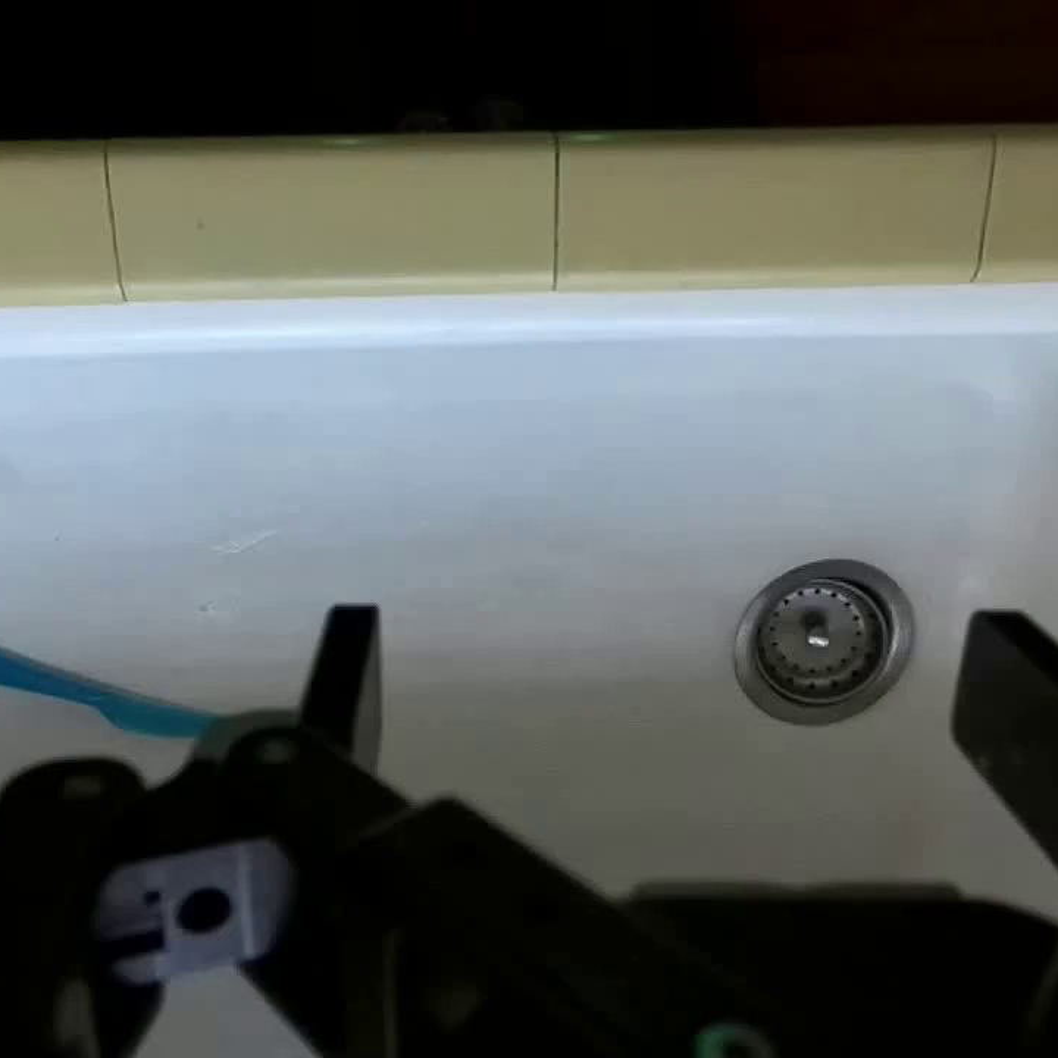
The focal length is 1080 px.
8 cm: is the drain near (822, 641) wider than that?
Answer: Yes
